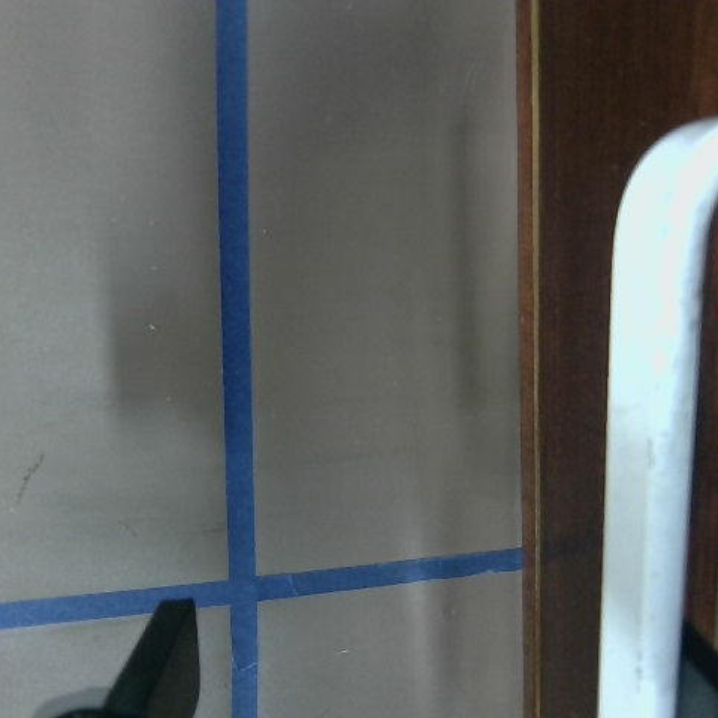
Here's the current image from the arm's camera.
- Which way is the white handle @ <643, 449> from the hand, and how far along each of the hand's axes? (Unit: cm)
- 4 centimetres right, 4 centimetres up and 2 centimetres back
